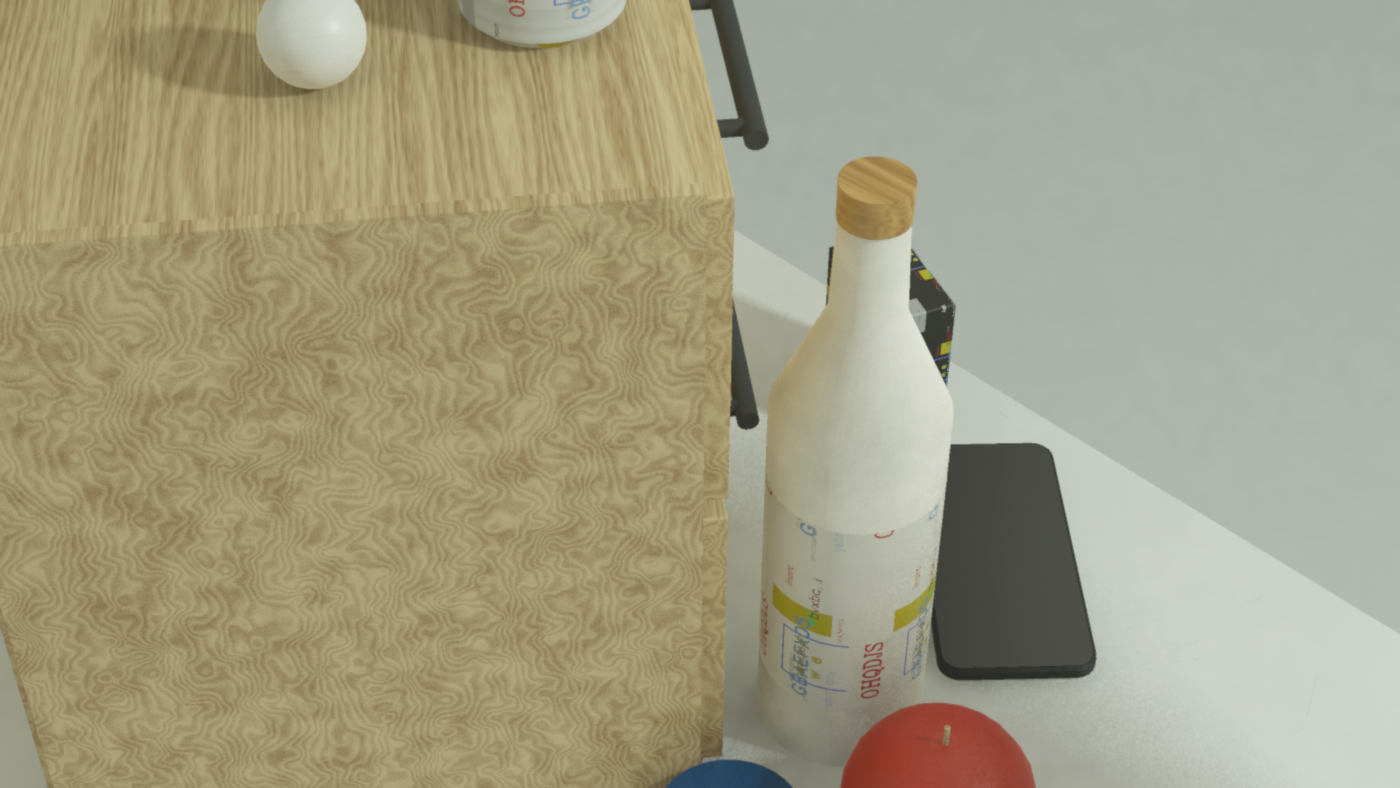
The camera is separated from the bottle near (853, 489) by 906 mm.
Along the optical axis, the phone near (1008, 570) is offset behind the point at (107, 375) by 293 mm.
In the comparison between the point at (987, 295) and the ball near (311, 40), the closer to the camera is the ball near (311, 40).
